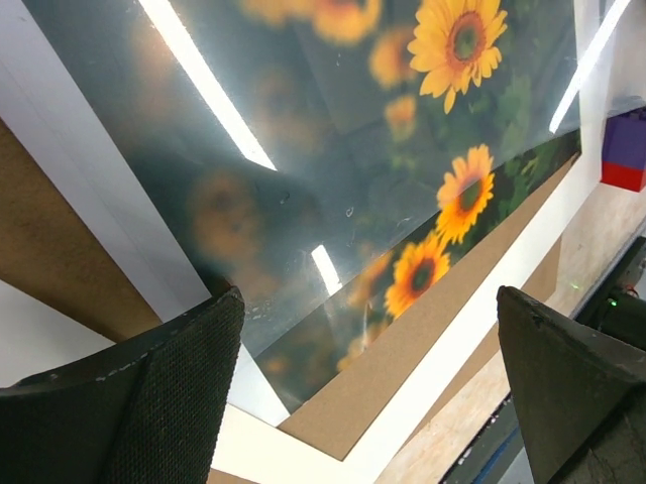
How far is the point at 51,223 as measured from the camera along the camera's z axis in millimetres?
115

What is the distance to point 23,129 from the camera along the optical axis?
104mm

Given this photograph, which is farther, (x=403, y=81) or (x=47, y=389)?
(x=403, y=81)

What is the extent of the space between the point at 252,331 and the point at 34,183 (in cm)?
8.5

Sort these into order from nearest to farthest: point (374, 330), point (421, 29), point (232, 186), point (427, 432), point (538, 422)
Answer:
point (538, 422), point (232, 186), point (421, 29), point (374, 330), point (427, 432)

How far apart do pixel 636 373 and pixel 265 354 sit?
0.13 m

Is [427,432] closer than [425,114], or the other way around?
[425,114]

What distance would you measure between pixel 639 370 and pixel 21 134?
0.14 metres

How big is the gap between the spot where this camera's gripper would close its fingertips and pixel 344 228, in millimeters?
37

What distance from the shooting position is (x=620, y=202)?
37.5 centimetres

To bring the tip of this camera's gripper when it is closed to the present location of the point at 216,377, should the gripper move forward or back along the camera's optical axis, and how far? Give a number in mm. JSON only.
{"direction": "back", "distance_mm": 22}

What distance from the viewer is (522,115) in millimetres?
222

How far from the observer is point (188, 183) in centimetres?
13.1

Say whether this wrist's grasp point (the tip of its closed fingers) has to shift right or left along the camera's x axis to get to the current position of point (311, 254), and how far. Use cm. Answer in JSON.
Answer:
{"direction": "left", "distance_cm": 2.0}

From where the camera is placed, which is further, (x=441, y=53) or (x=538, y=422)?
(x=441, y=53)

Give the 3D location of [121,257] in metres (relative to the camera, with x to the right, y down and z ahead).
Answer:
(-0.056, 0.004, 0.128)

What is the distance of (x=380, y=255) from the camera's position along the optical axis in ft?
0.64

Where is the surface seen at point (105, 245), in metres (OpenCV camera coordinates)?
(-0.058, 0.001, 0.124)

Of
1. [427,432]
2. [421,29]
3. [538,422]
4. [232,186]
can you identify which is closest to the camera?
[538,422]

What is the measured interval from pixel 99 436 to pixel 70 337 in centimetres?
6.4

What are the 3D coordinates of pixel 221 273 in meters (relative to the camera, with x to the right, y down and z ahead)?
(-0.033, 0.011, 0.149)

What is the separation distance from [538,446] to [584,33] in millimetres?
231

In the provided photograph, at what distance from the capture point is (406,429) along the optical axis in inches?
10.77

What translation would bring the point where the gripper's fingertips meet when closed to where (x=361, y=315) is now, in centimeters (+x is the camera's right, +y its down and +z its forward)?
(0.2, 1.5, 5.4)

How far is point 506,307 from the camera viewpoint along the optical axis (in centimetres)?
13.1

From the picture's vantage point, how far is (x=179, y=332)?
0.346 ft

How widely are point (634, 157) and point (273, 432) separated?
0.995 ft
